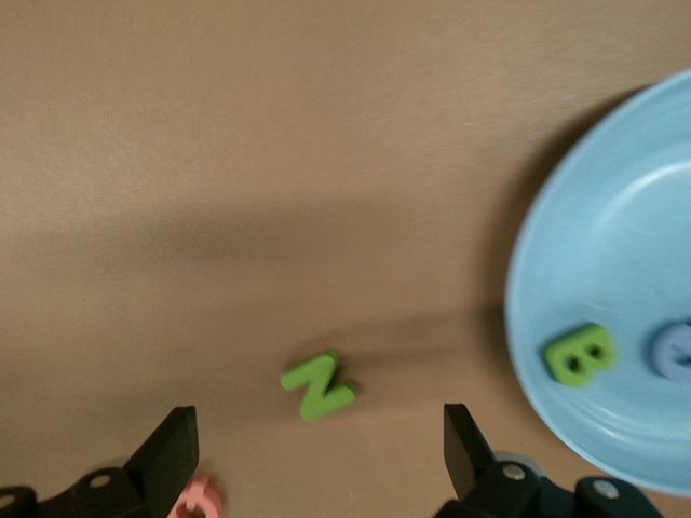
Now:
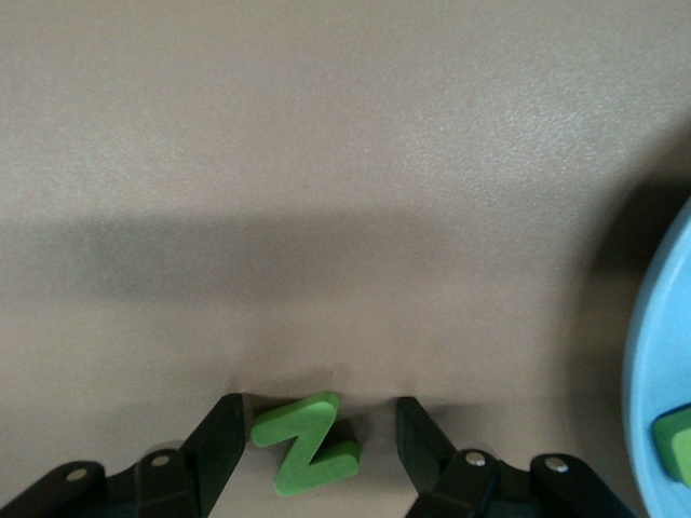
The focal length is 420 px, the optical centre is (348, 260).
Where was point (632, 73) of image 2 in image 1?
[506, 117]
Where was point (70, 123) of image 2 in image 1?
[137, 188]
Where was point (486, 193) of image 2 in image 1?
[418, 206]
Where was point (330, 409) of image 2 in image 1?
[331, 360]
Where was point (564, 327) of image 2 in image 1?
[481, 290]
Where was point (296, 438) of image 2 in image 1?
[311, 382]
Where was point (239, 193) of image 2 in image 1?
[254, 223]
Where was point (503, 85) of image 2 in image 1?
[422, 134]
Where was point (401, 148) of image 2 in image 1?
[358, 182]
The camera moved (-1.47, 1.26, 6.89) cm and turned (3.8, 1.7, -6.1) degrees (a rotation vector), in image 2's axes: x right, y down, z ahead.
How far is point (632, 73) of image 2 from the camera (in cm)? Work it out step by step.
Same point in image 1: (506, 117)
Lens distortion: small
Without the rotation = (506, 117) rotated by (-3.8, -1.7, 6.1) degrees = (502, 165)
Parallax in x = 502 - 632 = -130 px
Pixels from centre = 502 - 348 = 154 px
Depth = (focal length * move right - pixels from centre * move ahead) / parallax = (420 * (-1.47) - 154 * 6.89) / (-130) = (-617.4 - 1061.06) / (-130) = -1678.46 / (-130) = 12.9 cm
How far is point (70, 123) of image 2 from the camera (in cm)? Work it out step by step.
Same point in image 1: (137, 188)
Lens distortion: small
Without the rotation = (137, 188) rotated by (-3.8, -1.7, 6.1) degrees = (131, 193)
Parallax in y = 193 - 123 = 70 px
Pixels from centre = 193 - 260 = -67 px
Depth = (focal length * move down - pixels from centre * move ahead) / parallax = (420 * 1.26 - (-67) * 6.89) / 70 = (529.2 - (-461.63)) / 70 = 990.83 / 70 = 14.2 cm
